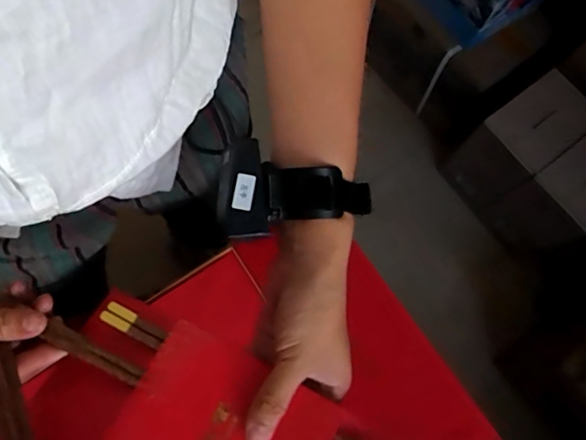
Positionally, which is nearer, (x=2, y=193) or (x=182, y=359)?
(x=2, y=193)

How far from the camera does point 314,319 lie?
318mm

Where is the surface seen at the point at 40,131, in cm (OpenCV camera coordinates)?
(-12.4, -4.3, 23.2)

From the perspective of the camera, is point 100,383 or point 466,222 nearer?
point 100,383

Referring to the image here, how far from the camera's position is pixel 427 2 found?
3.920ft

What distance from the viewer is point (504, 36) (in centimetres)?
119.2

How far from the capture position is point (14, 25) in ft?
0.650

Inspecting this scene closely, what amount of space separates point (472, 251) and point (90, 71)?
1367 mm

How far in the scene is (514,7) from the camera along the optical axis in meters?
1.102

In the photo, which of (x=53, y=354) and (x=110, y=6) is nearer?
(x=110, y=6)

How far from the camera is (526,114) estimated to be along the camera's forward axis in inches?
46.24

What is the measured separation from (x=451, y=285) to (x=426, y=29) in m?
0.712

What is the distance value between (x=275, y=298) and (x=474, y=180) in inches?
42.97

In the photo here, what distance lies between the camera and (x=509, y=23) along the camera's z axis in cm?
116.9

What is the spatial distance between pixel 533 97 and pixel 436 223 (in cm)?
45.0

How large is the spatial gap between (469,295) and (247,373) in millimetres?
1205

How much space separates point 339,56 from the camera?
0.332m

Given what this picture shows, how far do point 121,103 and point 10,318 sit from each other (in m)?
0.175

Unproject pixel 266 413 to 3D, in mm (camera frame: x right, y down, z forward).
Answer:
(-17, 121, 317)

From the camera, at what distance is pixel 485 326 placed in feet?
4.558

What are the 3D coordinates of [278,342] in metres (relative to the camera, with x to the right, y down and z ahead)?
(-0.010, 0.079, 0.326)

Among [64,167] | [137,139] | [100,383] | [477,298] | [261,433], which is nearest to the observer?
[64,167]

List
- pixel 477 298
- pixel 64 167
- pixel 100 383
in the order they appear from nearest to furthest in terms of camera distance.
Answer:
1. pixel 64 167
2. pixel 100 383
3. pixel 477 298
